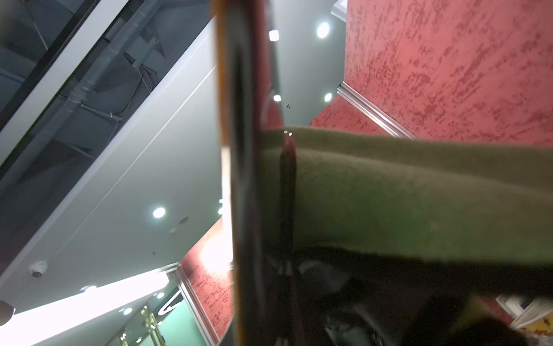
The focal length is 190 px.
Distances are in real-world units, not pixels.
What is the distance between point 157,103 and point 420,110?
1.67 metres

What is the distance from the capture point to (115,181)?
1.72 m

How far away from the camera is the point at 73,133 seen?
60.58 inches

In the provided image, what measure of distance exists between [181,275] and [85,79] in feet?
4.57

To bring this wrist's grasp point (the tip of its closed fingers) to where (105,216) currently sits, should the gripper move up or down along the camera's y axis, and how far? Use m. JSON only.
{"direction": "down", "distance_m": 0.388}

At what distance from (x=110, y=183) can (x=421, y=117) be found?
7.201ft

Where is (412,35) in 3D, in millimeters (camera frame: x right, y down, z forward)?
(293, -263, 406)

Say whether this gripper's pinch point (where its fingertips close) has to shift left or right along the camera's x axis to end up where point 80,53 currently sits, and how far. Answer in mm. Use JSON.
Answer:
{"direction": "left", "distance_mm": 1008}

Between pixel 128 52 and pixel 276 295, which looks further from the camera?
pixel 128 52

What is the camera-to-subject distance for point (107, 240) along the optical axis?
2158mm

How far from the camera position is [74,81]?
1285 mm

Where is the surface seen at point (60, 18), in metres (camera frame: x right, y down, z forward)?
(-1.236, -0.818, 1.121)

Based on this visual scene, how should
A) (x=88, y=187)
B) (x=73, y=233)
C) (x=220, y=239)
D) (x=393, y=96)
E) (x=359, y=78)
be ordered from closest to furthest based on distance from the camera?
(x=393, y=96), (x=359, y=78), (x=220, y=239), (x=88, y=187), (x=73, y=233)

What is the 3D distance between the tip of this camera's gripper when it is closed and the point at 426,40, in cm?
52.1

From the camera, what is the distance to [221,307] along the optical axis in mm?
798

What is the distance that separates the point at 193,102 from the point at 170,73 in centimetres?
27.9

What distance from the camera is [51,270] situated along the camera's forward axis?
192.5cm

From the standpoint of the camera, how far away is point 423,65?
0.44 m

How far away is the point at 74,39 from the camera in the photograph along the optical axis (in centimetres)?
96.5

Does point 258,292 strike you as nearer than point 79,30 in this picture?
Yes

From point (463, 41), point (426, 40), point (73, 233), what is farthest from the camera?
point (73, 233)

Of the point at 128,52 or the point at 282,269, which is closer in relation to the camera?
the point at 282,269

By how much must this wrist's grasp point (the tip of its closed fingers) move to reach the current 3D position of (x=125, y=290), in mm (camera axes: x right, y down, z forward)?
(-490, 324, 548)

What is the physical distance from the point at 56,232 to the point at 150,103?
1.37 metres

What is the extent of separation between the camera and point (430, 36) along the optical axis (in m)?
0.38

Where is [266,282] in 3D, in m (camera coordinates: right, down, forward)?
(-0.002, 0.036, 0.066)

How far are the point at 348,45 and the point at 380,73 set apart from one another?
0.400 ft
